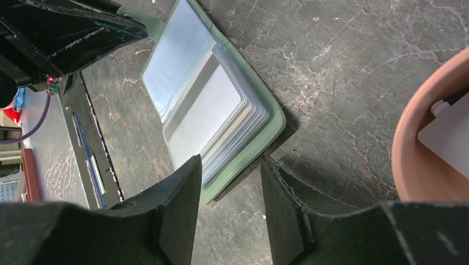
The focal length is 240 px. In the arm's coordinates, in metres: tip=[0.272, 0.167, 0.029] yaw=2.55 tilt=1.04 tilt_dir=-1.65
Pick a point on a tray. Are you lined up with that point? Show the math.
Tray: at (410, 130)
Going straight down, the gripper lands at: (247, 157)
Error right in the picture ~ 0.091 m
Error up in the picture ~ 0.021 m
Picture right, in the arm's axes = (cos(yaw), sin(yaw)) = (cos(2.55), sin(2.55)) = (-0.830, 0.558)
Picture up, in the arm's axes = (-sin(yaw), cos(yaw)) = (-0.558, -0.830)
Move = error right * picture right + error up * picture up = 0.091 * (-0.830, 0.558) + 0.021 * (-0.558, -0.830) = (-0.087, 0.033) m
Goal = tip + move = (0.272, 0.167) + (-0.087, 0.033) = (0.185, 0.200) m
Length of the move = sqrt((-0.087)**2 + 0.033**2) = 0.093 m
Lined up (within 0.02 m)? 0.093 >= 0.02, so no
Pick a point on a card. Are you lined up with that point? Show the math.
Card: at (445, 135)
Going straight down, the gripper lands at: (247, 157)
Error right in the picture ~ 0.101 m
Error up in the picture ~ 0.018 m
Picture right, in the arm's axes = (cos(yaw), sin(yaw)) = (cos(2.55), sin(2.55)) = (-0.830, 0.558)
Picture up, in the arm's axes = (-sin(yaw), cos(yaw)) = (-0.558, -0.830)
Move = error right * picture right + error up * picture up = 0.101 * (-0.830, 0.558) + 0.018 * (-0.558, -0.830) = (-0.094, 0.041) m
Goal = tip + move = (0.272, 0.167) + (-0.094, 0.041) = (0.178, 0.208) m
Length of the move = sqrt((-0.094)**2 + 0.041**2) = 0.103 m
Lined up (within 0.02 m)? 0.103 >= 0.02, so no
